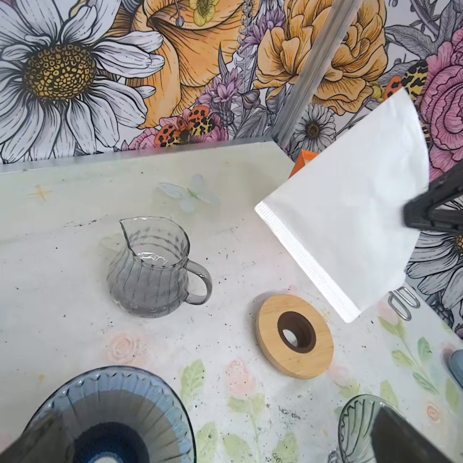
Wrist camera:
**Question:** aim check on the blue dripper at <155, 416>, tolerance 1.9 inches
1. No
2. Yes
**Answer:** 1.

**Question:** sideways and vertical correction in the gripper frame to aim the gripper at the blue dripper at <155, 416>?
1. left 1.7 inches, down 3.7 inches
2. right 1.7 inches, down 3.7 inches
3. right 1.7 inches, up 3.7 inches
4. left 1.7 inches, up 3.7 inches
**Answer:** 1.

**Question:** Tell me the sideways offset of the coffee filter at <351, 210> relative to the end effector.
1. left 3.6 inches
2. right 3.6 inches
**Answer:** 2.

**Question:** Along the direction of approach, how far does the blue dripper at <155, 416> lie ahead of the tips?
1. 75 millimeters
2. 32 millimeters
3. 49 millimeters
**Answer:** 1.

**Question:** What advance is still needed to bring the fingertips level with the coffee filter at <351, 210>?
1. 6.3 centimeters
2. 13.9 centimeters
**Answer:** 2.

